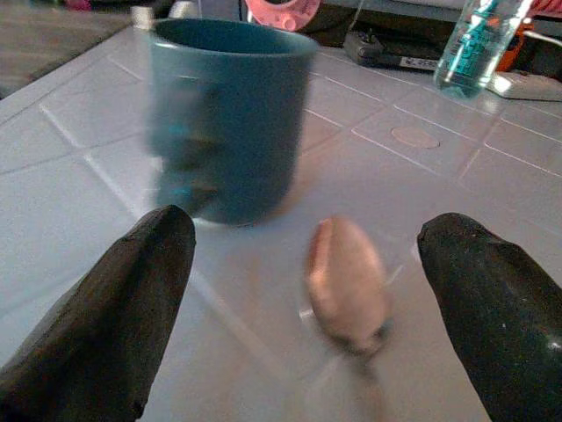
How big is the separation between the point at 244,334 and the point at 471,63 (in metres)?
0.45

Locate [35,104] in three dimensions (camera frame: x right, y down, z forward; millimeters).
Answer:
(-183, -77, 263)

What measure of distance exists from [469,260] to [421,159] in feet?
0.76

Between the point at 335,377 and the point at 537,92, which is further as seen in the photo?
the point at 537,92

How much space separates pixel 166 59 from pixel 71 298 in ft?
0.34

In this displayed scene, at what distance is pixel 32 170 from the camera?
0.661 feet

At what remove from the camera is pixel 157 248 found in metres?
0.08

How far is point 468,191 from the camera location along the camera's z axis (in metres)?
0.26

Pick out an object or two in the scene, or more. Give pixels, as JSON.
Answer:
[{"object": "spoon", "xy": [344, 285]}]

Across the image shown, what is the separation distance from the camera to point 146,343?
0.07 m

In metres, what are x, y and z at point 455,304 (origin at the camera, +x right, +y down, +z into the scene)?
(0.040, 0.023, 0.082)

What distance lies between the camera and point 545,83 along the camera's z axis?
49.5 cm

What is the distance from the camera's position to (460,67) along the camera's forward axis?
0.45 m

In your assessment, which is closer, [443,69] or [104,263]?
[104,263]

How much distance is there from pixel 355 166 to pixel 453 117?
0.20 m

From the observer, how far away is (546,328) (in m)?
0.06

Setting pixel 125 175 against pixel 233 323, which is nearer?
pixel 233 323

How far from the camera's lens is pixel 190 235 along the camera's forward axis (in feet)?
0.32
